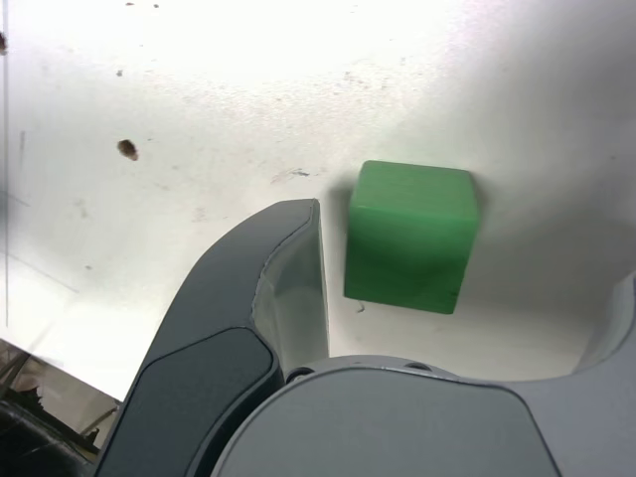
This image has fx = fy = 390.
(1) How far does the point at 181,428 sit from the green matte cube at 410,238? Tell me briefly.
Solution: Around 3 inches.
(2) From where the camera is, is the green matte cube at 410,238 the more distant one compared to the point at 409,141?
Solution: Nope.
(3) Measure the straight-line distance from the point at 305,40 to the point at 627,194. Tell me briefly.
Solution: The distance is about 5 inches.
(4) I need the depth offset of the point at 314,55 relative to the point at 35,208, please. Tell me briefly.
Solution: Depth difference is -3 inches.
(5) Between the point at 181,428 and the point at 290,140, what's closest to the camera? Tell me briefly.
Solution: Looks like the point at 181,428.
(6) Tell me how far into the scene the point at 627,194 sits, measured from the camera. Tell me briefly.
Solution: About 6 inches from the camera.
